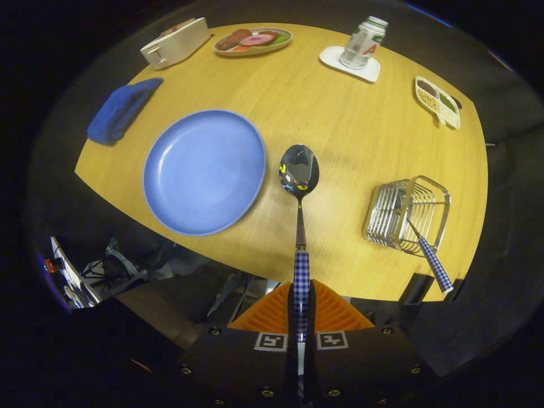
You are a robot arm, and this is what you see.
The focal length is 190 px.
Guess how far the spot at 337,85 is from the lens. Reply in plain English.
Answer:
Roughly 27.6 cm from the viewpoint.
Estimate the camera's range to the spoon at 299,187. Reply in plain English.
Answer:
It's roughly 17.5 cm from the lens.
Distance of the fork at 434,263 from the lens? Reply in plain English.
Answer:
Looks like 12.4 cm.
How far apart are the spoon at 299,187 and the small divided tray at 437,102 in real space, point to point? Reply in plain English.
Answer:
About 44.7 cm, straight-line.
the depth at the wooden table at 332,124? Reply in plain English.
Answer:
27.1 cm.
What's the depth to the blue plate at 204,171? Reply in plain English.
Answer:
The depth is 26.6 cm.
